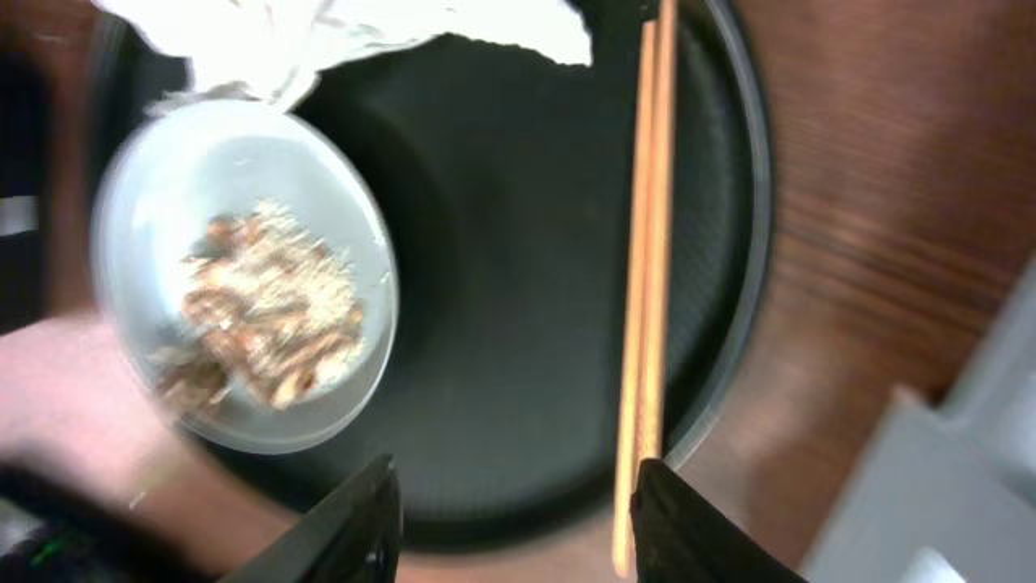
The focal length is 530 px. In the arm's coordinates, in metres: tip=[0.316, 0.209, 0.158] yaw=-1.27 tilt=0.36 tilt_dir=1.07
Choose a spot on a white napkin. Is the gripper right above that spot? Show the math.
White napkin: at (256, 46)
Going straight down, the gripper lands at: (602, 308)
Error right in the picture ≈ -0.158 m
Error up in the picture ≈ 0.120 m
Picture right, in the arm's axes = (cos(yaw), sin(yaw)) = (cos(-1.27), sin(-1.27)) = (0.296, -0.955)
Picture up, in the arm's axes = (-sin(yaw), cos(yaw)) = (0.955, 0.296)
Move = error right × picture right + error up × picture up = -0.158 × (0.296, -0.955) + 0.120 × (0.955, 0.296) = (0.068, 0.186) m
Goal = tip + move = (0.316, 0.209) + (0.068, 0.186) = (0.384, 0.395) m
Distance to move = √(0.068² + 0.186²) = 0.198 m
Lined up (within 0.02 m)? 0.198 ≥ 0.02, so no
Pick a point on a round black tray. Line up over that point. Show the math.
Round black tray: at (483, 131)
Going straight down, the gripper lands at: (602, 308)
Error right in the picture ≈ -0.058 m
Error up in the picture ≈ 0.082 m
Picture right, in the arm's axes = (cos(yaw), sin(yaw)) = (cos(-1.27), sin(-1.27)) = (0.296, -0.955)
Picture up, in the arm's axes = (-sin(yaw), cos(yaw)) = (0.955, 0.296)
Move = error right × picture right + error up × picture up = -0.058 × (0.296, -0.955) + 0.082 × (0.955, 0.296) = (0.061, 0.080) m
Goal = tip + move = (0.316, 0.209) + (0.061, 0.080) = (0.377, 0.289) m
Distance to move = √(0.061² + 0.080²) = 0.101 m
Lined up before moving (within 0.02 m)? 0.101 ≥ 0.02, so no
